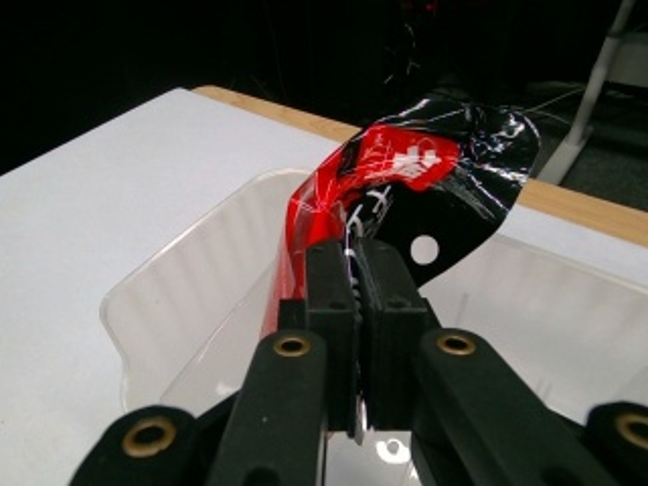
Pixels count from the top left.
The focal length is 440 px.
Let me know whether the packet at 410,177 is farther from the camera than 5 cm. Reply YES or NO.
YES
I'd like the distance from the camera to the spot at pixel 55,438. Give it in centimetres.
23.4
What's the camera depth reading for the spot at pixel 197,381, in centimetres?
19.8
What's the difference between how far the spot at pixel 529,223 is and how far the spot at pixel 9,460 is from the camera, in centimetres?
11.2
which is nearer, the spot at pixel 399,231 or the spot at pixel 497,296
spot at pixel 399,231
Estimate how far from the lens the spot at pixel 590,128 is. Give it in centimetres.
160.7
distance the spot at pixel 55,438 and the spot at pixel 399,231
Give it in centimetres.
22.8
